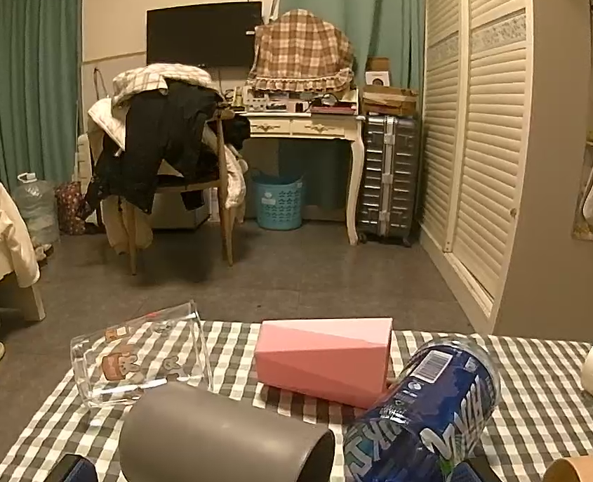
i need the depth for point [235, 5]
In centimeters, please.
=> The depth is 243.2 cm.
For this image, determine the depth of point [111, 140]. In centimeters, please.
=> Roughly 163.9 cm.
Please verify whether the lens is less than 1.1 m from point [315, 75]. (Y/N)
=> N
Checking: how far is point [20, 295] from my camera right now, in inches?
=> Somewhere near 54.6 in.
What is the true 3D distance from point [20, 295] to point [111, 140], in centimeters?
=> It comes to 71.4 cm.
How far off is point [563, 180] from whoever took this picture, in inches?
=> Looks like 43.9 in.
